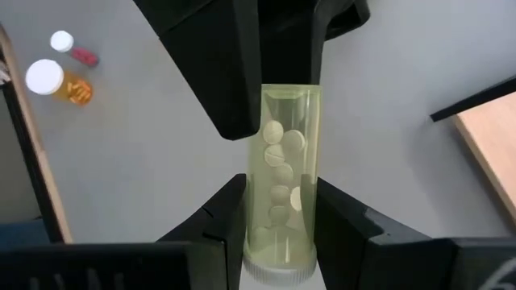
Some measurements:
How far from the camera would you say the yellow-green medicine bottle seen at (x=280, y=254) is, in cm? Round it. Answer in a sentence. The z-distance from the camera to the yellow-green medicine bottle seen at (x=280, y=254) is 8 centimeters.
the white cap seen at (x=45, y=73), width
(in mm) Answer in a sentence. For the white cap seen at (x=45, y=73), the width is 46 millimeters.
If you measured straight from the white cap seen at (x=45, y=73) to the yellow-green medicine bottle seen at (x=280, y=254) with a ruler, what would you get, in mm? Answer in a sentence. The Euclidean distance from the white cap seen at (x=45, y=73) to the yellow-green medicine bottle seen at (x=280, y=254) measures 391 millimeters.
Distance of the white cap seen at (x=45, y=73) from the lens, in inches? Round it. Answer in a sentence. In camera coordinates, the white cap seen at (x=45, y=73) has a depth of 13 inches.
